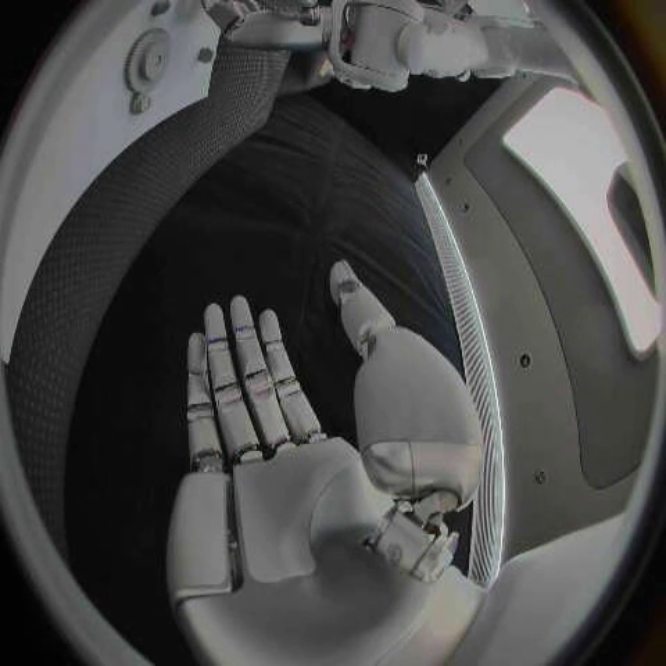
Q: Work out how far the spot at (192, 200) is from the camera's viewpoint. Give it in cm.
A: 53.2 cm
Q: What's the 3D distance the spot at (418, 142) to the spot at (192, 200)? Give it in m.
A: 2.672 m
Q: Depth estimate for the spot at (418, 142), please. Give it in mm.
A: 1802 mm
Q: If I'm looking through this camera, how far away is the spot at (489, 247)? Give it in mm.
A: 1268 mm
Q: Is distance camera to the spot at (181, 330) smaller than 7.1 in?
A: nope
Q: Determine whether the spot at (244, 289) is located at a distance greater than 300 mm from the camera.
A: yep
